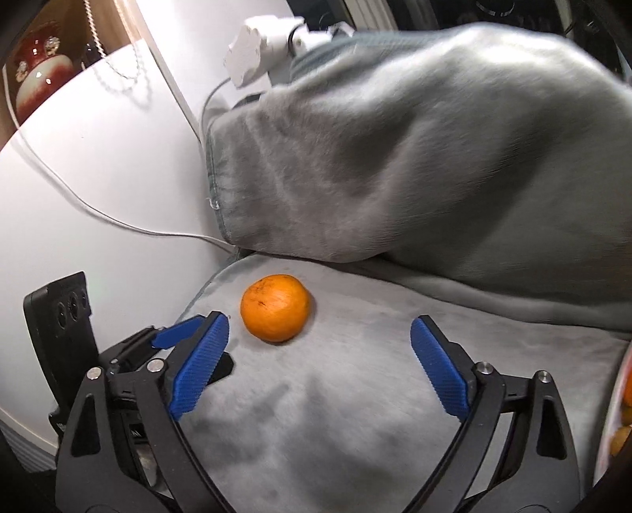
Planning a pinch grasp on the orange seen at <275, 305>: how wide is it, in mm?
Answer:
70 mm
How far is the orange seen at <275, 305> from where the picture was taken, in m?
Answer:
0.214 m
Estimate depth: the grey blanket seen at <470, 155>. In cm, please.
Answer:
11.0 cm
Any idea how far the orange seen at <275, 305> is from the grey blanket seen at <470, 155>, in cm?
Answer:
19.2 cm
